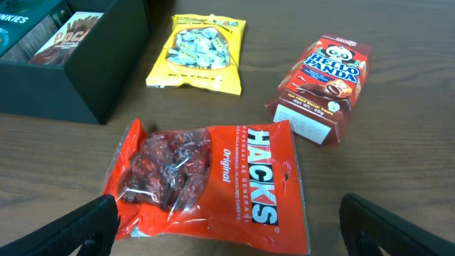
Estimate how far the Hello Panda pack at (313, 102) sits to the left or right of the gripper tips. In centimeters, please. 8.4 cm right.
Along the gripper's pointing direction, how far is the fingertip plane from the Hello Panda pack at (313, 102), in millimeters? Approximately 139 mm.
